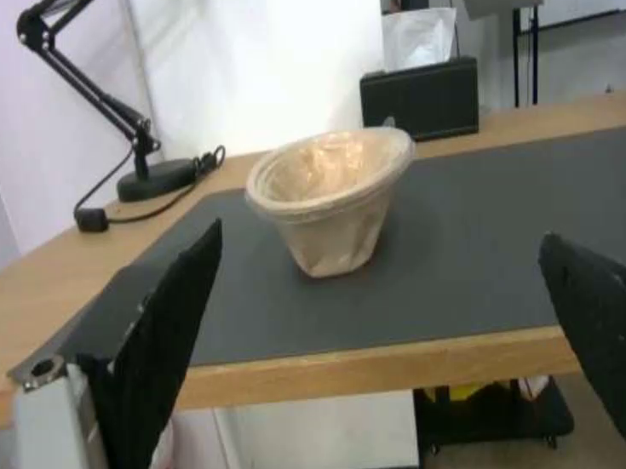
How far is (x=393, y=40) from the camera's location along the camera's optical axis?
28.41 inches

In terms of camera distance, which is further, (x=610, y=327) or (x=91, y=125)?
(x=91, y=125)

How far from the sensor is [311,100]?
889 mm

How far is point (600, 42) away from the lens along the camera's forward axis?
255.2 centimetres

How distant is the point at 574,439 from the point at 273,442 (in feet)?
2.912

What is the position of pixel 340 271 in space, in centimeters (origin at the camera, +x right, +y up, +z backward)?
(2.4, -2.4, -35.6)

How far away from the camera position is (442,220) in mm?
407

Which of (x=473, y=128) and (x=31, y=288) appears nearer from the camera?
(x=31, y=288)

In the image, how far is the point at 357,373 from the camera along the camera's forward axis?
0.909ft

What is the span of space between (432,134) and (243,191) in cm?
32.5

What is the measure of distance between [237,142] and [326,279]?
632 millimetres

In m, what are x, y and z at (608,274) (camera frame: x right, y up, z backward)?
(0.067, -0.007, -0.088)

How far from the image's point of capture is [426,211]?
1.434 ft

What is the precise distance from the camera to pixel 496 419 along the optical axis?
4.002 ft

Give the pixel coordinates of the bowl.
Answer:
(329, 196)

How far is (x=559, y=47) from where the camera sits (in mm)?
2620

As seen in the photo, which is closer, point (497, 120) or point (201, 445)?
point (497, 120)

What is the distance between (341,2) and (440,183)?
1.502 ft
